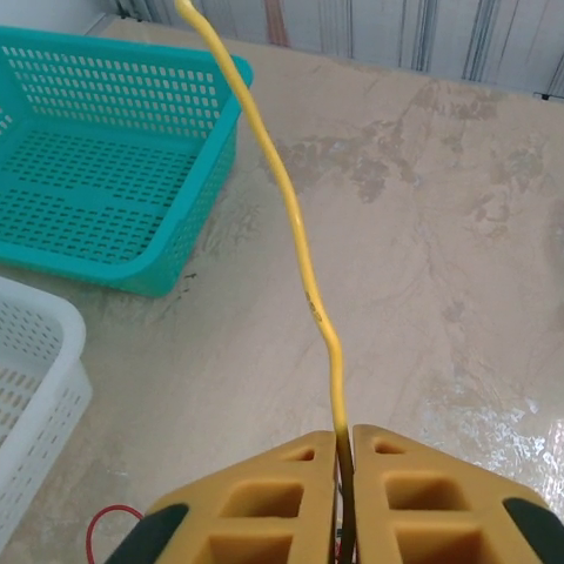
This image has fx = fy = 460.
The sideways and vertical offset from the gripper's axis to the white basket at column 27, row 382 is 27.1 cm left and 18.1 cm down.
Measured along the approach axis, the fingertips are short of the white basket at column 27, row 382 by 24.3 cm.
